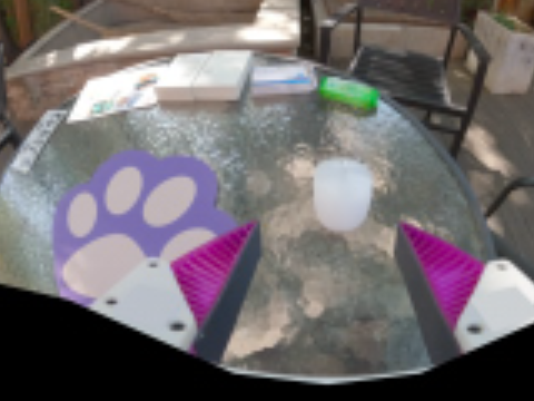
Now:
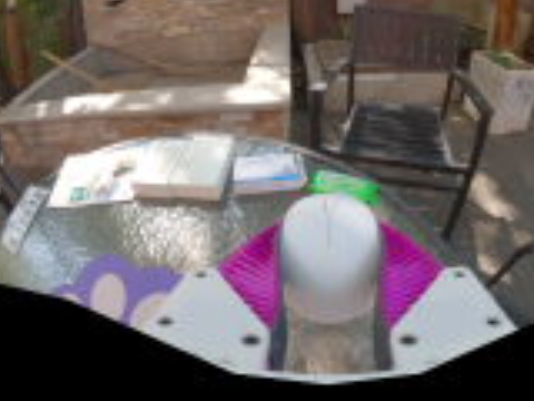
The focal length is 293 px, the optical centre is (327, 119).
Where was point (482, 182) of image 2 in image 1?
[479, 134]
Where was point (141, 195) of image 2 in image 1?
[164, 99]
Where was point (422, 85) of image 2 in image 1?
[427, 38]
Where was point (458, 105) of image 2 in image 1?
[462, 61]
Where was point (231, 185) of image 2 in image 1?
[250, 87]
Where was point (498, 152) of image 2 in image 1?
[498, 110]
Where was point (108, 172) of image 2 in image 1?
[130, 86]
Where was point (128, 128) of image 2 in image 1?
hidden
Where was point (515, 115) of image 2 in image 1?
[516, 77]
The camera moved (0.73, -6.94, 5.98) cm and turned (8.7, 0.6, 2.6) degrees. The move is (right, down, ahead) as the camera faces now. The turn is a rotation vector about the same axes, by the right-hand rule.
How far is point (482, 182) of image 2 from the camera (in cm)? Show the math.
In image 1: (479, 134)
Lens distortion: too large to triangulate
Depth by eye: about 148.0 cm
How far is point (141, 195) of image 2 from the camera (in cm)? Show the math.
In image 1: (164, 99)
Lens distortion: too large to triangulate
Depth by eye: about 37.3 cm
